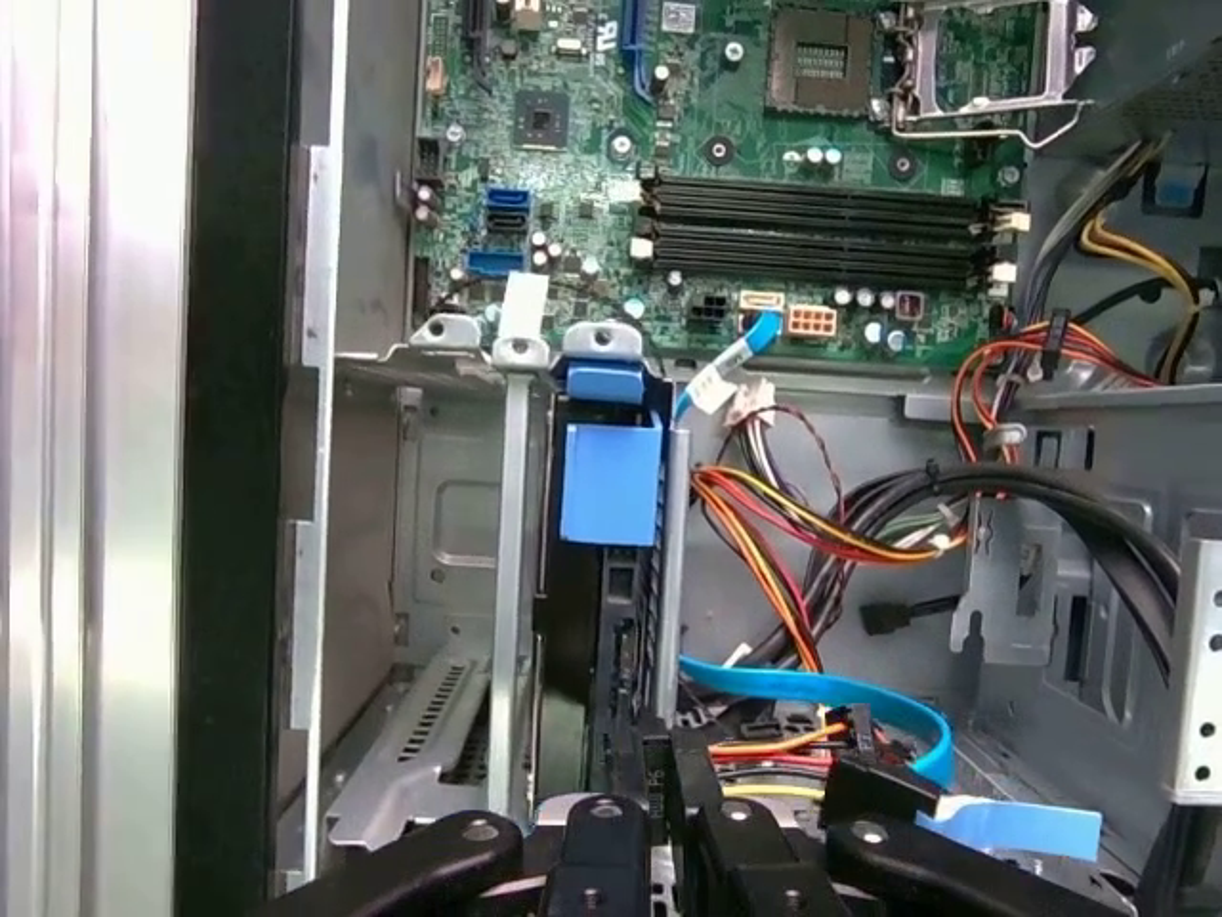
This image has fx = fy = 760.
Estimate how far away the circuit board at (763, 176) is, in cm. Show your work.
True size ~ 24.2 cm
Edge pixels: (417, 159), (1019, 190)
Apparent size = sqrt((1019 - 417)**2 + (190 - 159)**2) = 603 px
Depth = focal length * true size / apparent size = 760 * 24.2 / 603 = 30.5 cm
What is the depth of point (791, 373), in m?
0.32
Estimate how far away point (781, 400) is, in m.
0.32
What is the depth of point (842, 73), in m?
0.30
